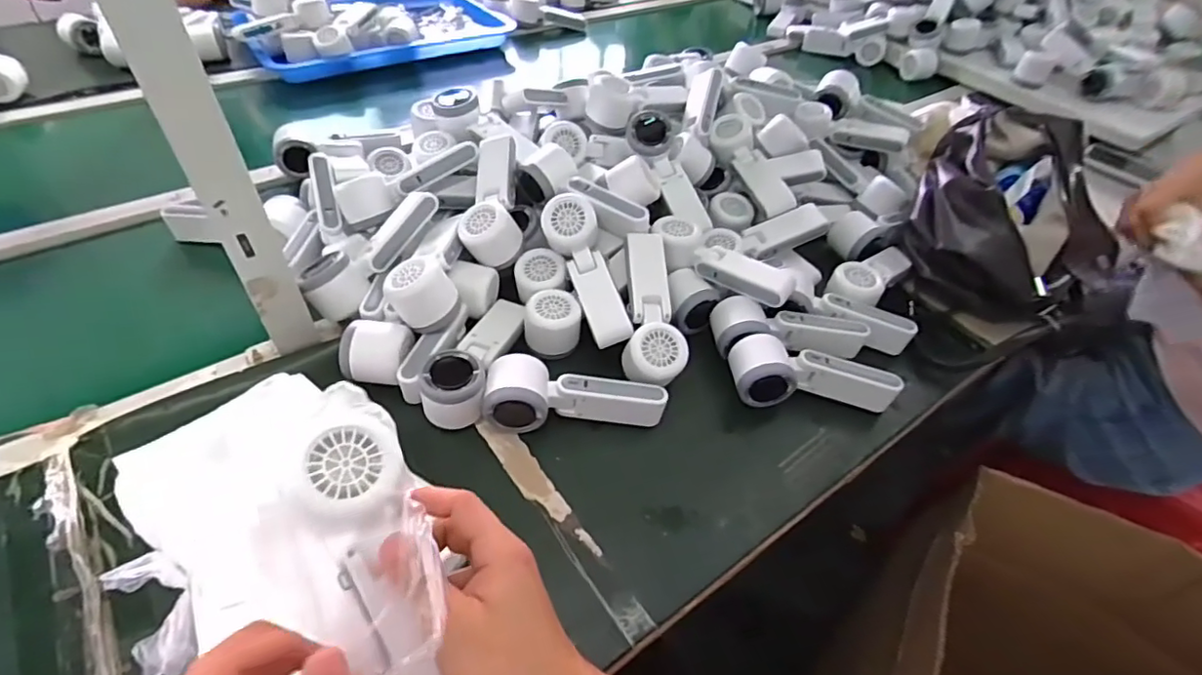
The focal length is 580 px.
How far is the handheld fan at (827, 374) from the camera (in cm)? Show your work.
Edges: (729, 370), (900, 377)
True span ~ 17.2 cm
Span in pixels = sqrt((900 - 729)**2 + (377 - 370)**2) = 171 px
Depth = focal length * true span / span in pixels = 580 * 17.2 / 171 = 58.3 cm
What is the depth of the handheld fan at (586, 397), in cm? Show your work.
Edges: (485, 381), (659, 423)
True span ~ 16.8 cm
Span in pixels = sqrt((659 - 485)**2 + (423 - 381)**2) = 179 px
Depth = focal length * true span / span in pixels = 580 * 16.8 / 179 = 54.4 cm
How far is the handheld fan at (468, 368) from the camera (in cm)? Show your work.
Edges: (503, 299), (440, 428)
True span ~ 14.1 cm
Span in pixels = sqrt((503 - 440)**2 + (428 - 299)**2) = 144 px
Depth = focal length * true span / span in pixels = 580 * 14.1 / 144 = 56.8 cm
